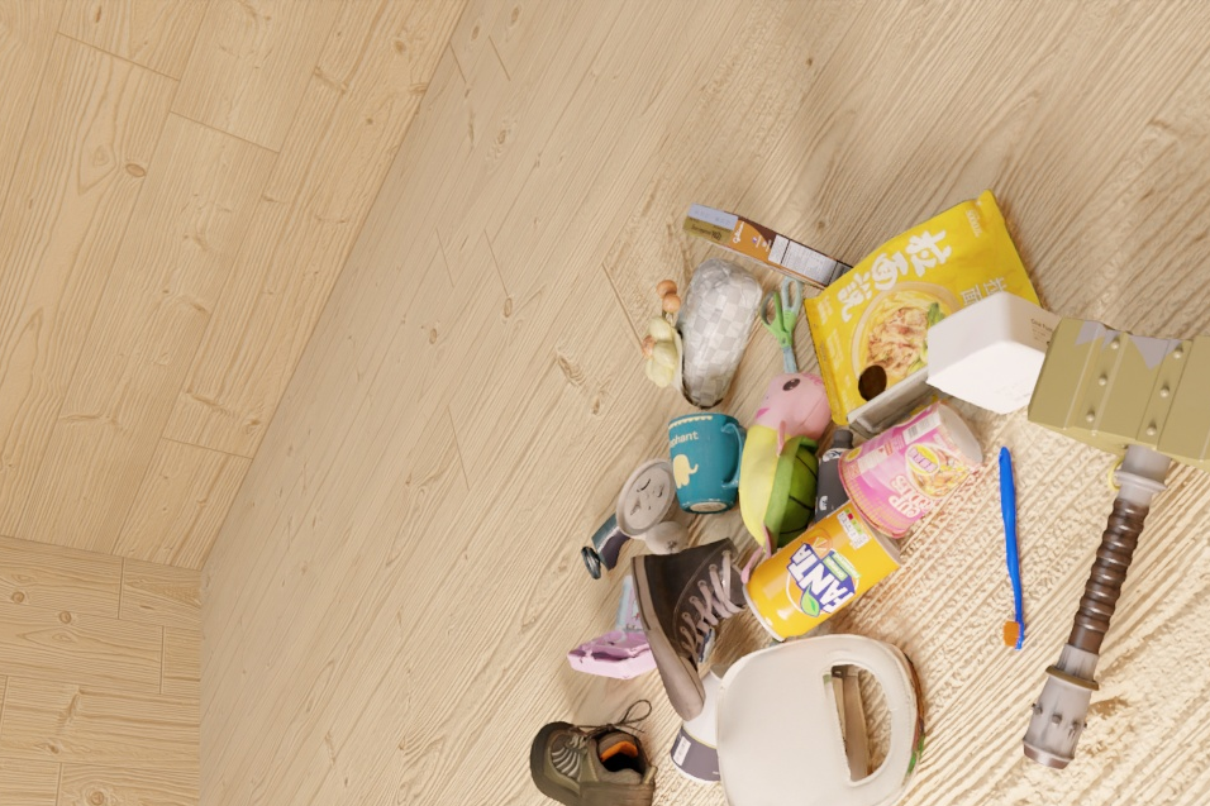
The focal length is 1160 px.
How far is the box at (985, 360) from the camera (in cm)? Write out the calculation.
Edges: (928, 331), (1040, 373)
True size ≈ 10.3 cm
Size in the image = √((1040 - 928)² + (373 - 331)²) = 120 px
Depth = focal length · true size / size in the image = 1160 · 10.3 / 120 = 99.6 cm
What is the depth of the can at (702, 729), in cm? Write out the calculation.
Edges: (710, 670), (710, 783)
True size ≈ 11.9 cm
Size in the image = 783 - 670 = 113 px
Depth = focal length · true size / size in the image = 1160 · 11.9 / 113 = 122.2 cm
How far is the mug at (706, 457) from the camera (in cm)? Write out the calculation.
Edges: (706, 412), (706, 514)
True size ≈ 11.8 cm
Size in the image = 514 - 412 = 102 px
Depth = focal length · true size / size in the image = 1160 · 11.8 / 102 = 134.2 cm
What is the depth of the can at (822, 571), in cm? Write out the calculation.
Edges: (760, 624), (884, 535)
True size ≈ 14.6 cm
Size in the image = √((884 - 760)² + (624 - 535)²) = 153 px
Depth = focal length · true size / size in the image = 1160 · 14.6 / 153 = 110.7 cm
